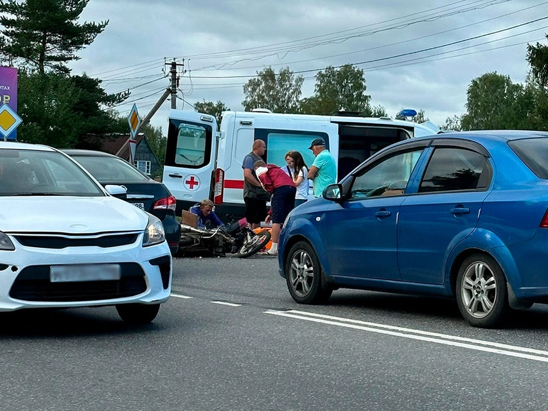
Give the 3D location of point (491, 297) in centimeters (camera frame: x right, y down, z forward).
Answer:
(168, 71, 736)

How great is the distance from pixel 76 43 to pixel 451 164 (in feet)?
195

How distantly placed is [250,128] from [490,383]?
14.4 metres

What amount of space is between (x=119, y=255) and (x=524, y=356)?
2960 millimetres

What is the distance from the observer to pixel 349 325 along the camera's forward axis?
7.83 metres

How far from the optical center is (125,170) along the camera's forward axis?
40.7 ft

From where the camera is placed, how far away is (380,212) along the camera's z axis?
837cm

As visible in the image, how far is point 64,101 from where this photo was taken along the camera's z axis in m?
64.5

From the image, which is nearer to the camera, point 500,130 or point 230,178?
point 500,130

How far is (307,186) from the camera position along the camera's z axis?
56.5 feet

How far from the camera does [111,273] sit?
702 cm

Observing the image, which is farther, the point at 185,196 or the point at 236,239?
the point at 185,196

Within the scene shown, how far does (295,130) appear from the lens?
1975cm

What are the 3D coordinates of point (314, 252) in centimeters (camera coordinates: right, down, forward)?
(39, 45, 920)

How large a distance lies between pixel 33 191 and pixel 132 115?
15.0m

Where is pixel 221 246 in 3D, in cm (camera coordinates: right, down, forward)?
(-87, 69, 1600)

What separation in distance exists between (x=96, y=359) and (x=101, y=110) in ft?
215

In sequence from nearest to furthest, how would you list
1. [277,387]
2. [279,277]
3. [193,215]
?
[277,387]
[279,277]
[193,215]

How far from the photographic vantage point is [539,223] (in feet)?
22.6

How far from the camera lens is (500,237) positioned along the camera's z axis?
7.15 m

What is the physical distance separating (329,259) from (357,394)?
3780 millimetres

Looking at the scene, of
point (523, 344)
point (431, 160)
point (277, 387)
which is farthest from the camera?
point (431, 160)

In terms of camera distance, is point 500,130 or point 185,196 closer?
point 500,130
